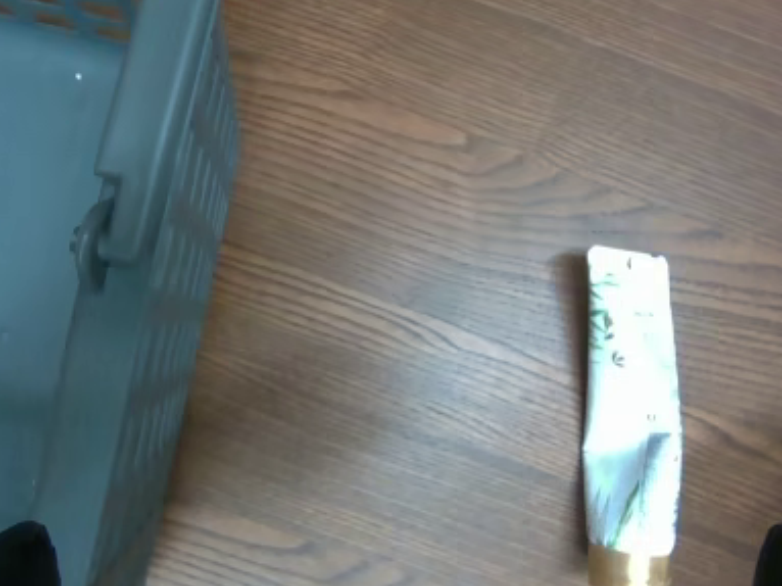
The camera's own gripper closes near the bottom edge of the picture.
1. camera image wise should i go up or down to be aiming at the gold cap
Down.
2. How far am I from the tube, measured at the fingertips? Answer in metres. Roughly is fine.
~0.34 m.
3. How far to the side of the end effector does the gold cap lie? Answer in metres. Roughly is fine.
0.14 m right.
4. What's the camera depth reading for the gold cap? Answer in metres. Roughly is fine.
~0.39 m.
